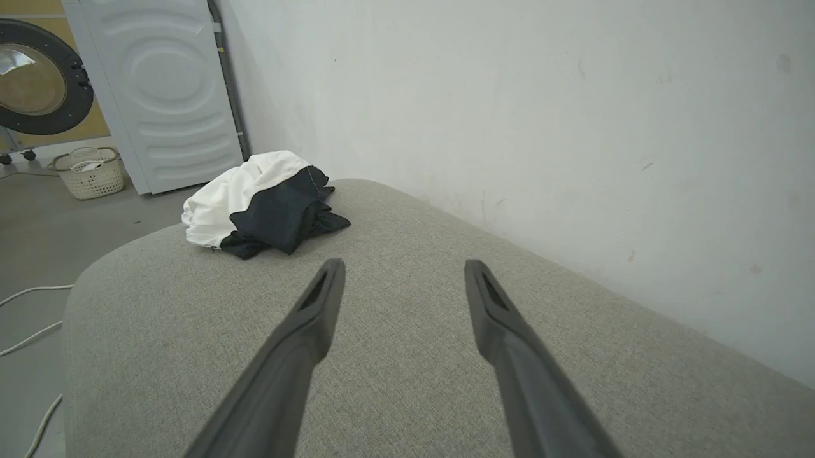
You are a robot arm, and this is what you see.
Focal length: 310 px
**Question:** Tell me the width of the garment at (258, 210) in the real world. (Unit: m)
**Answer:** ~0.190 meters

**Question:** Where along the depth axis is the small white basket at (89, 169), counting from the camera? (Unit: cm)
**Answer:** ~133.8 centimeters

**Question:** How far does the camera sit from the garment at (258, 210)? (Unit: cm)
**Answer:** ~37.9 centimeters

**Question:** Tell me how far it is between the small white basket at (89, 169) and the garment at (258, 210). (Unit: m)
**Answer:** ~1.569 meters

